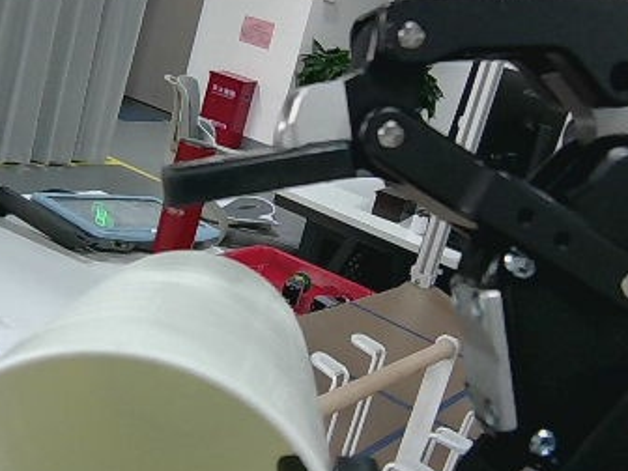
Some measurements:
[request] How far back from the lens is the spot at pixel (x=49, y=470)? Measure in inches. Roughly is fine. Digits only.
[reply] 7
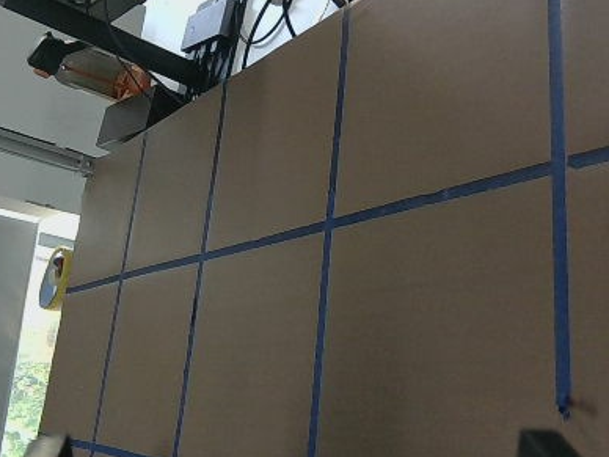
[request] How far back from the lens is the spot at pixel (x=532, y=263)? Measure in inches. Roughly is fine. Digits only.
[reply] 20
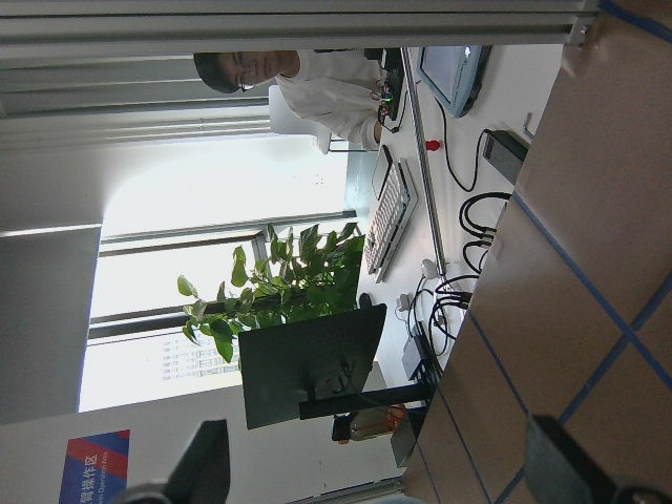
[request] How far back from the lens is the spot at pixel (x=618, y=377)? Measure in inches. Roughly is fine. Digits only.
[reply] 20
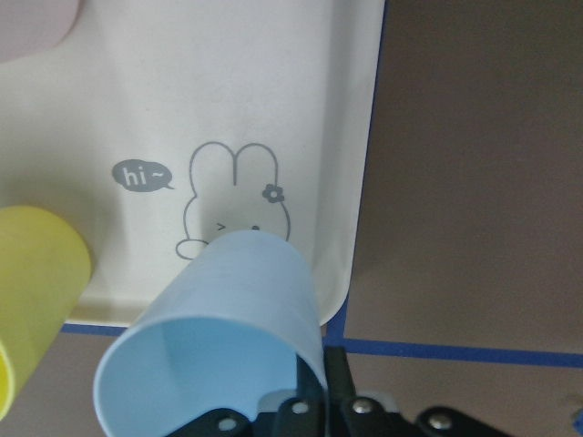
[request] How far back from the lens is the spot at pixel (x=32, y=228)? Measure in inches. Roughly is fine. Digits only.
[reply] 7
